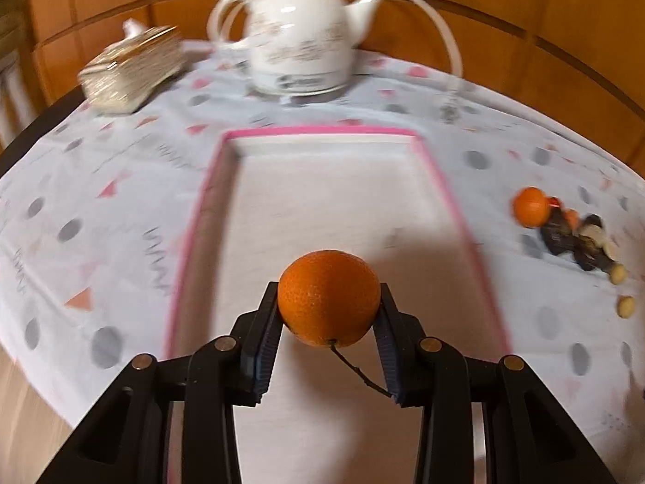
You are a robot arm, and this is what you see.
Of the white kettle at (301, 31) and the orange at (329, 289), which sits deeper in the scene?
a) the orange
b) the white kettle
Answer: b)
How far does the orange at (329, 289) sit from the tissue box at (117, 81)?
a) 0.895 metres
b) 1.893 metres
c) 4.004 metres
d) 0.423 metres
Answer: d)
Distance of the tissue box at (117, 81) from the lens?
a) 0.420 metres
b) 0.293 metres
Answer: b)
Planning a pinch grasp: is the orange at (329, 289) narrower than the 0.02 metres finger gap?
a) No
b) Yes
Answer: a)
